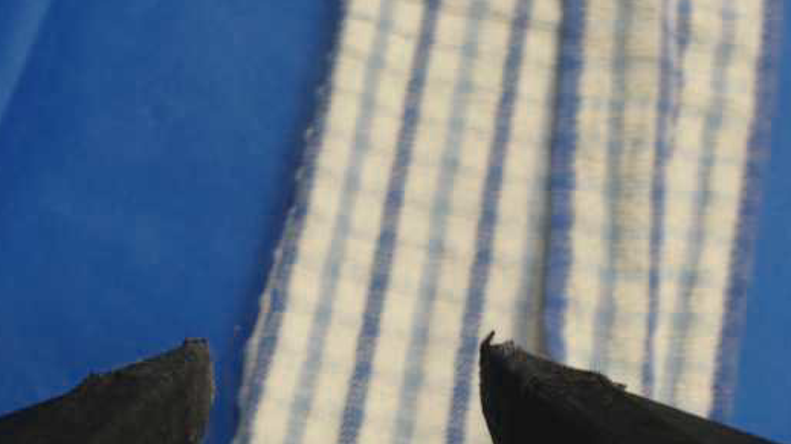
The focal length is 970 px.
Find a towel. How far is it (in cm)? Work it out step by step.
Position in the image: (454, 246)
Edges: (292, 208), (733, 297)
Span in pixels = √((733 - 292)² + (297 - 208)²) = 450 px
True span ≈ 12.7 cm
Distance from the camera = focal length × true span / span in pixels = 970 × 12.7 / 450 = 27.4 cm
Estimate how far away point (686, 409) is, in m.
0.263
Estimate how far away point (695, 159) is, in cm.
28.6
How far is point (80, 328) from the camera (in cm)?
26.4
